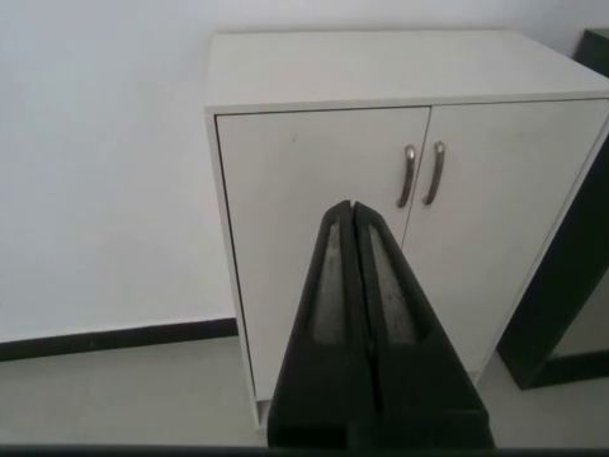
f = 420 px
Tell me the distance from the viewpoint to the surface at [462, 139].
Estimated at 49.9 centimeters.
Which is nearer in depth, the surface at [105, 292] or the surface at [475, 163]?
Going with the surface at [475, 163].
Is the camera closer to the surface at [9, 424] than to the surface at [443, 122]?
no
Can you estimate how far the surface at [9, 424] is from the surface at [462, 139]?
About 110.8 centimeters.
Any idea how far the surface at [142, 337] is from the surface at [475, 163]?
That's roughly 89.0 centimeters.
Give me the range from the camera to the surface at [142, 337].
The camera is 104.9 centimeters from the surface at [142, 337].
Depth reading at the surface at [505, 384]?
It's about 102.0 centimeters away.
